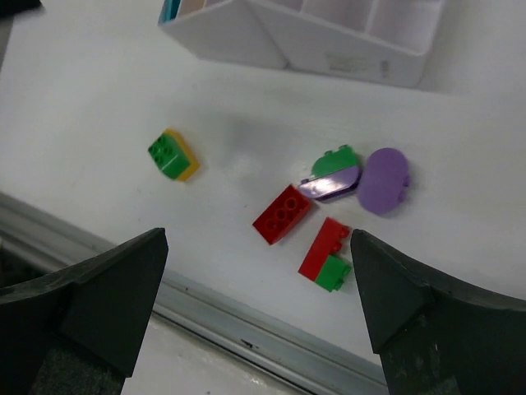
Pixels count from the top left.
If you average the pixel positions of the green lego at (333, 162) and the small green brick at (167, 154), is the result to the right or left of the green lego at (333, 162)?
Left.
Hauling the small green brick at (167, 154) over to the green lego at (333, 162), which side of the small green brick at (167, 154) is the leading side, right or left?
Right.
